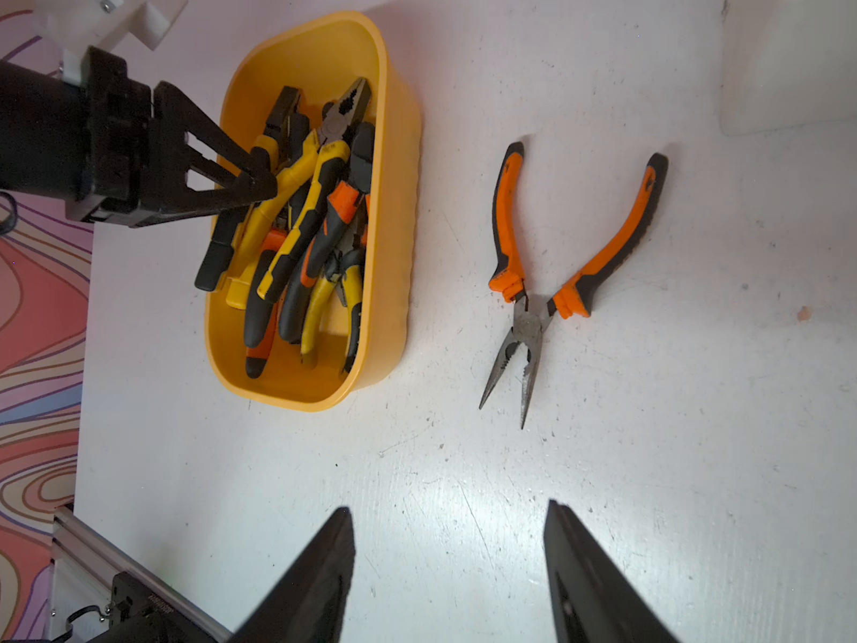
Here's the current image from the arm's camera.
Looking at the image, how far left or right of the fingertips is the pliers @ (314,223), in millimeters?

left: 108

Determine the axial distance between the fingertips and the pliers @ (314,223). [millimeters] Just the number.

202

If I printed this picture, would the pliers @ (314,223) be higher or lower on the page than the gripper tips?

higher

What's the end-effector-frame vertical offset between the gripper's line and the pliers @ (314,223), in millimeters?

up: 30

